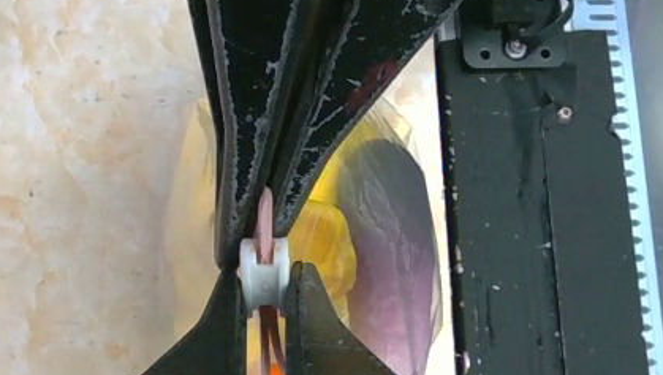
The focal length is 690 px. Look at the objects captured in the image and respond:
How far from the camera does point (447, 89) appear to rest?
18.10 inches

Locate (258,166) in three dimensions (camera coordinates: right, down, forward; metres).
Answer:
(-0.014, -0.004, 0.125)

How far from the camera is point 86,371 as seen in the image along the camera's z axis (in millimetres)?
400

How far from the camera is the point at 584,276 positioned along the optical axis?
0.445 m

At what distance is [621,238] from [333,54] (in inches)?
15.50

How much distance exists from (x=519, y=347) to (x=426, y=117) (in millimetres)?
157

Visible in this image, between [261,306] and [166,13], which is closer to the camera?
[261,306]

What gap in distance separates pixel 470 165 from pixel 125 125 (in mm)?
224

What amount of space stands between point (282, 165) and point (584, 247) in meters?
0.366

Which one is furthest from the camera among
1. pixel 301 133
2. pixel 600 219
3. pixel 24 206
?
pixel 600 219

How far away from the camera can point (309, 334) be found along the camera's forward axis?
0.102 meters

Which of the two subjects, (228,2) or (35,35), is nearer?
(228,2)

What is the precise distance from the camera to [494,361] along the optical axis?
1.416 ft

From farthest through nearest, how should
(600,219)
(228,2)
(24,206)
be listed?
(600,219), (24,206), (228,2)

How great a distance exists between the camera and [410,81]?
46.0 cm

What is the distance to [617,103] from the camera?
0.469 metres

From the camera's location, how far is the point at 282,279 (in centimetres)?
13.5

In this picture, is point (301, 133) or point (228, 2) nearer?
point (228, 2)

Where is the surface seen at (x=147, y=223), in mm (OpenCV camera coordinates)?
(-115, 23, 420)

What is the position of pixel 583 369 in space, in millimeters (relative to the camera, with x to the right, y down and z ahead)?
(154, 112, 434)

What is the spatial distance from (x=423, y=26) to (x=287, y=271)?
56 mm

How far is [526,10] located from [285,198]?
37.0 centimetres

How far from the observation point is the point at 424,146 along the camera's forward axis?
45.4 centimetres
